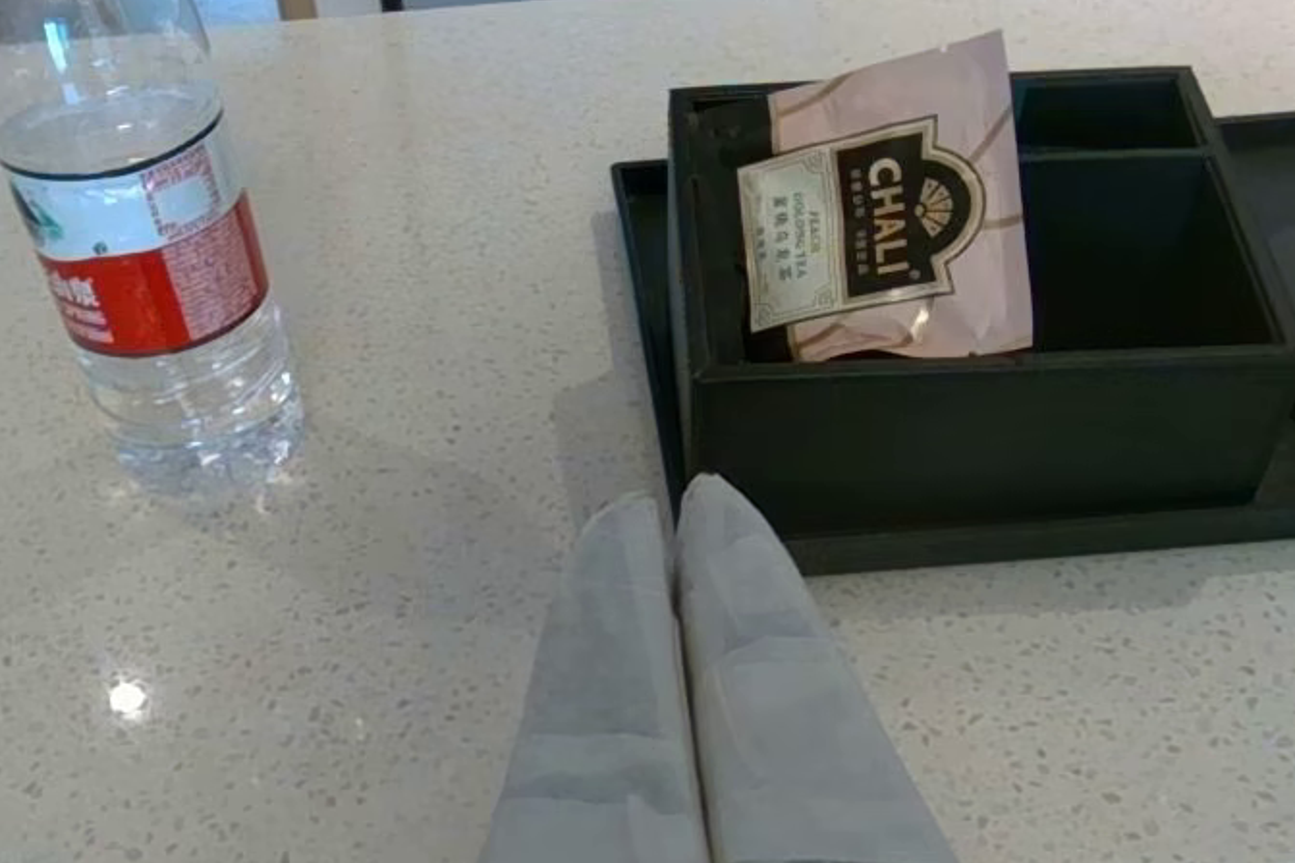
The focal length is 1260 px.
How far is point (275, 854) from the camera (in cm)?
31.7
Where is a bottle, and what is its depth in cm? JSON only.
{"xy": [76, 22], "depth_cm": 30.3}
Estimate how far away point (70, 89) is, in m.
0.310
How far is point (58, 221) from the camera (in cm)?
33.4
